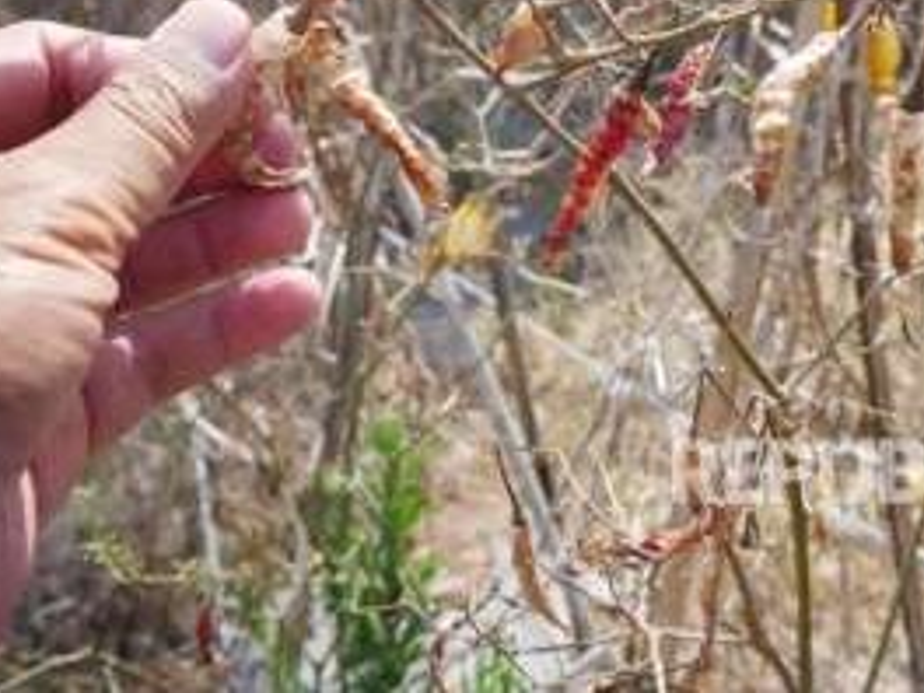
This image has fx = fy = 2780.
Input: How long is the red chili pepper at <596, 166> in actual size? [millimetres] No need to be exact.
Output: It's about 47 mm long.
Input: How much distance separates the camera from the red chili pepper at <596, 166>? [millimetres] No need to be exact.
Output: About 611 mm from the camera.
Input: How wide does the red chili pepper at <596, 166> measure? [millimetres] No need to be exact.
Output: Around 7 mm, I'd say.
